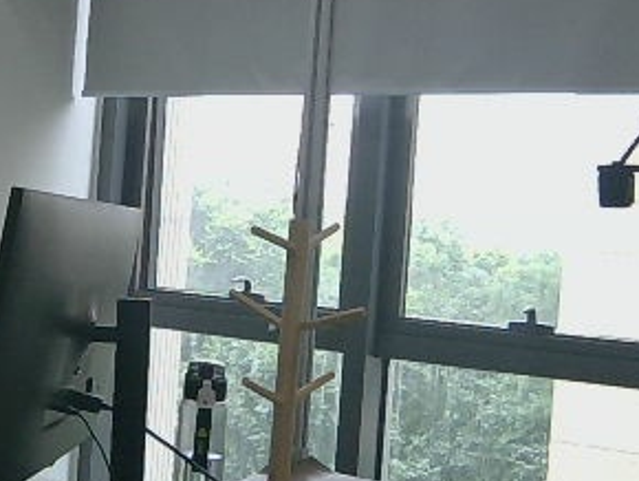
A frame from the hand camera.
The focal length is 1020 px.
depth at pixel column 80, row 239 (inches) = 46
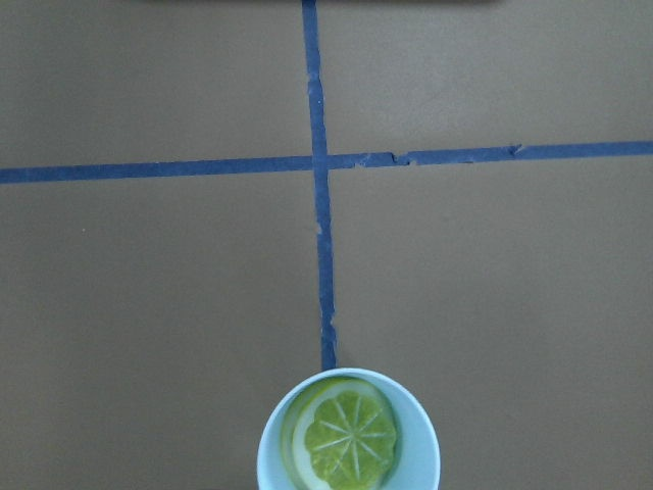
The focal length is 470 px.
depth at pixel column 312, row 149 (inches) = 12
